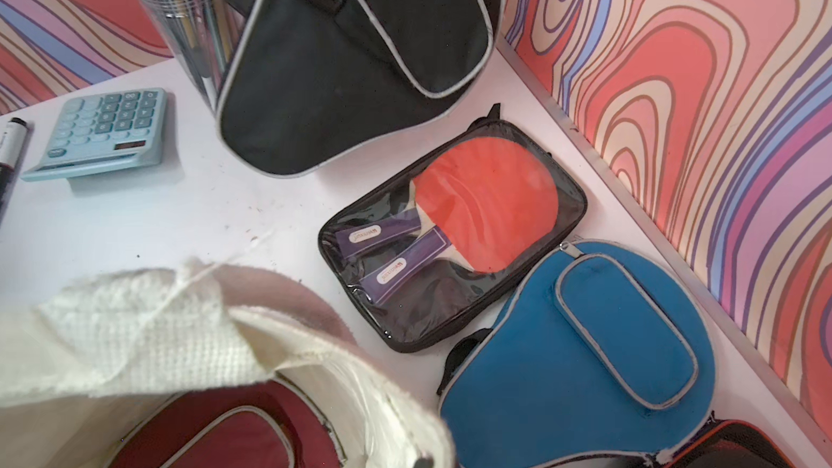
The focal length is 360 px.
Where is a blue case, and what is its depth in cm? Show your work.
Location: (587, 377)
Opposite edges: (459, 367), (710, 343)
Size in the image = √((710 - 459)² + (367 - 343)²) = 252 px
Actual size ≈ 25.3 cm
Distance from the camera = focal length · actual size / size in the image = 360 · 25.3 / 252 = 36.1 cm
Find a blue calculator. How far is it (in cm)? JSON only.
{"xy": [106, 136], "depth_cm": 41.9}
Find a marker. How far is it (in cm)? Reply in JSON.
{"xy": [14, 136], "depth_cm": 42.7}
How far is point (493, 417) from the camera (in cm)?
33.1
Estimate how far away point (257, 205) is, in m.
0.424
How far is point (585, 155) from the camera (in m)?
0.490
